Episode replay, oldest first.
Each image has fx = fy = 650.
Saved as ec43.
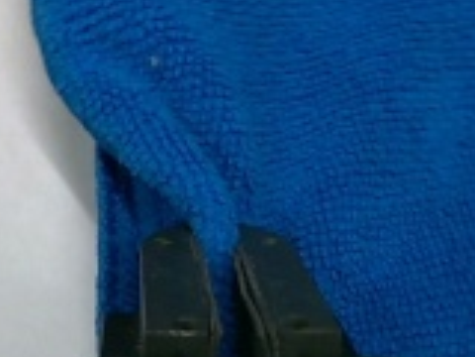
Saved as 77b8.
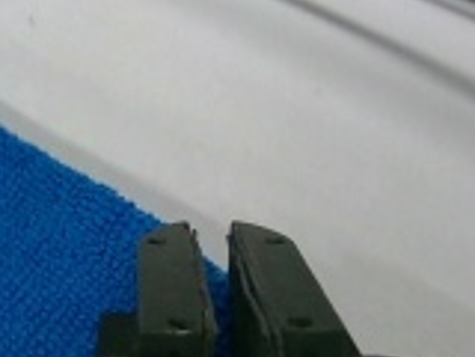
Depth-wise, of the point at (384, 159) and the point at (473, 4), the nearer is the point at (384, 159).
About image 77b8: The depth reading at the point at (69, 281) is 96 mm.
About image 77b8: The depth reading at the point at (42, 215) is 107 mm.
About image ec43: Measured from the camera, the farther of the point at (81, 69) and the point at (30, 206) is the point at (30, 206).
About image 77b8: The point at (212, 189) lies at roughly 143 mm from the camera.
